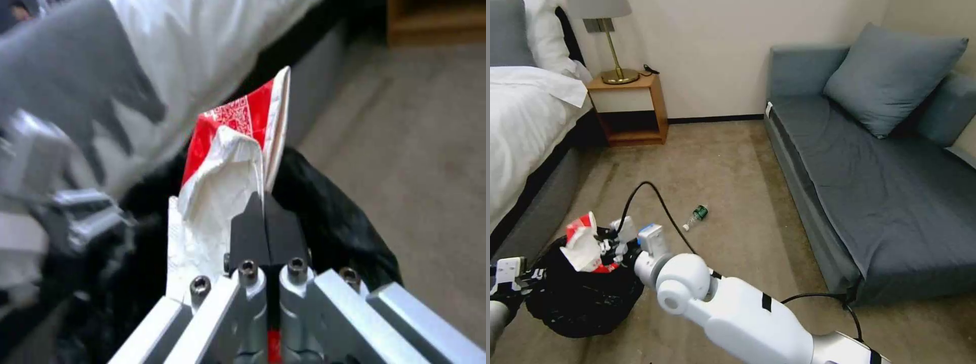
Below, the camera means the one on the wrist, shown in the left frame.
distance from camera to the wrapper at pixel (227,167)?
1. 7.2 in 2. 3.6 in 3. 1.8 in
1
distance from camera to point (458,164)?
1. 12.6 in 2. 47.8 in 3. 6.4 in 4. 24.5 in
4
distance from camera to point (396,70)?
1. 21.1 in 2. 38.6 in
2
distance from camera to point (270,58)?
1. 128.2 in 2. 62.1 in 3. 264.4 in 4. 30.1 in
4
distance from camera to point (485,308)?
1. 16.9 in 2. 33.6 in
1
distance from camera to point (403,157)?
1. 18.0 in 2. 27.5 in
2
